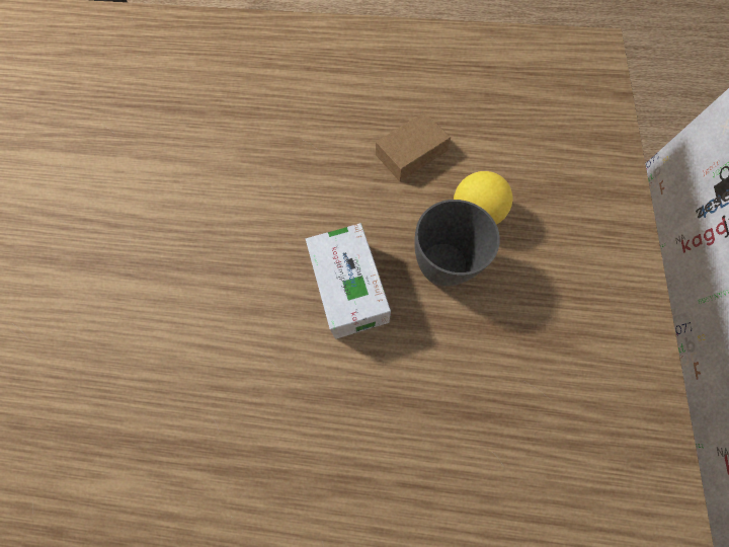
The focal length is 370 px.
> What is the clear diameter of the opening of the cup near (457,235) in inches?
3
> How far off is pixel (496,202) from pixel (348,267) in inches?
7
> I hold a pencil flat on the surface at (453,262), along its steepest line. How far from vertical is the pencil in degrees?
90
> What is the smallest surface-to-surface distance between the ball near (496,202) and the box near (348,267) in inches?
5
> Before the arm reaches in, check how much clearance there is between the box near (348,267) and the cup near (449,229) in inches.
2
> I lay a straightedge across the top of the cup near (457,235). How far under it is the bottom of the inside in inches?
3
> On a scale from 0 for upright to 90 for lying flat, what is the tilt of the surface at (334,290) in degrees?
90
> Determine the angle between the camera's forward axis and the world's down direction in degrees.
20
